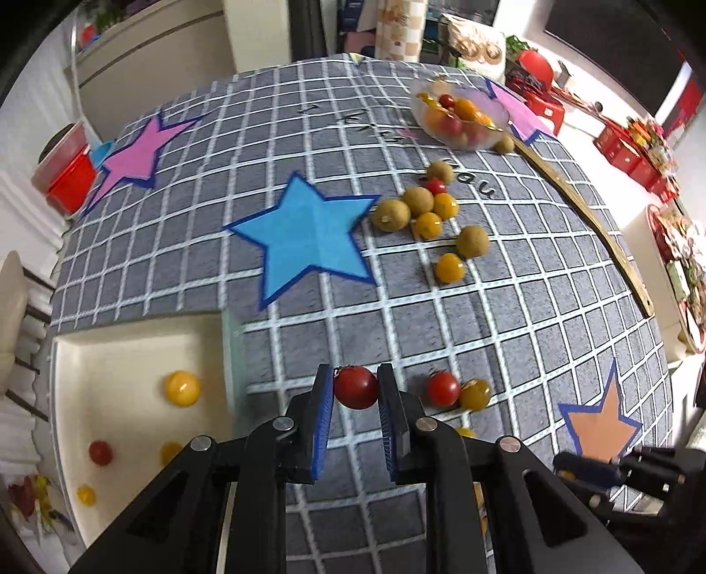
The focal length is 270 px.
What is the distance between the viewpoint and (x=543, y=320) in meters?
0.191

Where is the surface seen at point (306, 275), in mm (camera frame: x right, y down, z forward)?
(-36, -19, 197)

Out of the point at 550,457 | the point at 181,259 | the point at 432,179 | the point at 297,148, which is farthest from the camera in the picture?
the point at 297,148

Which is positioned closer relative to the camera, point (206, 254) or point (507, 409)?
point (507, 409)

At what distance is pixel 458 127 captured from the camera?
0.732 ft

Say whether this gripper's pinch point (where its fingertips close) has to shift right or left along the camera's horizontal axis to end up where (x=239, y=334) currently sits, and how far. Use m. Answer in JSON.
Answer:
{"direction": "left", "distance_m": 0.078}

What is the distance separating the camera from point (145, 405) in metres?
0.150

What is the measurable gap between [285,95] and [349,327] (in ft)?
1.144

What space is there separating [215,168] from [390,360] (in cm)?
25.6

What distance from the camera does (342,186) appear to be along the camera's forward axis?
0.756 feet

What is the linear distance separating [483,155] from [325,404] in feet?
1.037

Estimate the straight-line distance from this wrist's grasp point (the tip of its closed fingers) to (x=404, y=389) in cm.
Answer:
5.6

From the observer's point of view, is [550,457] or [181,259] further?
[181,259]

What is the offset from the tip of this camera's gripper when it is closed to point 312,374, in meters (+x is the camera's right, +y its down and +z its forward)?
(-0.028, 0.013, 0.041)

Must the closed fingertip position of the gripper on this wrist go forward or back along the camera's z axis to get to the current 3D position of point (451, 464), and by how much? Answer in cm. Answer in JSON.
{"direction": "back", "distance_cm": 7.1}

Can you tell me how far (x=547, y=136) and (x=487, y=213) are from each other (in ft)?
0.870

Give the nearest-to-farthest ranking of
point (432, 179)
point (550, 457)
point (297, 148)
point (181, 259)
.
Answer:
point (550, 457)
point (181, 259)
point (432, 179)
point (297, 148)

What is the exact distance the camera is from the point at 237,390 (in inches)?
5.73

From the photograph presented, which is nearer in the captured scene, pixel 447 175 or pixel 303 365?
pixel 303 365

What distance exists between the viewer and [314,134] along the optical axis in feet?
0.847

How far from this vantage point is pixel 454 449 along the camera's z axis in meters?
0.065

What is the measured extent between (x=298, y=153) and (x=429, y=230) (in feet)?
0.515

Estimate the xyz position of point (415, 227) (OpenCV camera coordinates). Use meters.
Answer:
(0.048, -0.059, 0.208)

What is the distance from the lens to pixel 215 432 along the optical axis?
0.492ft

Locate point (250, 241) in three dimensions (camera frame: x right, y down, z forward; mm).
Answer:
(-86, -49, 206)

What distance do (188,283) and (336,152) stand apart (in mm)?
188

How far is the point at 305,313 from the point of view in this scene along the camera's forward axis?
0.186 m
